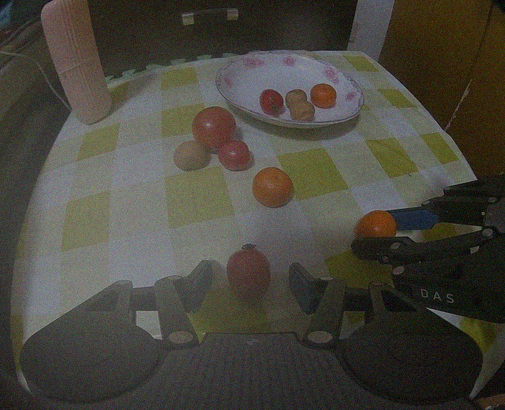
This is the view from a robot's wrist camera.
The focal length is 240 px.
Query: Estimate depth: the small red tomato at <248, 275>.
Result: Somewhere near 5.5 inches.
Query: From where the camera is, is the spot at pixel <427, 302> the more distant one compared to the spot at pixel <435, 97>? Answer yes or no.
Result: no
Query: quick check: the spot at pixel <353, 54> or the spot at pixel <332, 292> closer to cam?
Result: That would be the spot at pixel <332, 292>.
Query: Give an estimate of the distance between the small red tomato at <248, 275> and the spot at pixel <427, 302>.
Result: Looks like 4.2 inches.
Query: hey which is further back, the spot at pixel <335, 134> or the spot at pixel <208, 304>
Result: The spot at pixel <335, 134> is further away.
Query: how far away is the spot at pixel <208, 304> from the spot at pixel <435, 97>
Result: ~35.0 inches
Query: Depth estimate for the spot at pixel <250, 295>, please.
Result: It's 5.6 inches away.
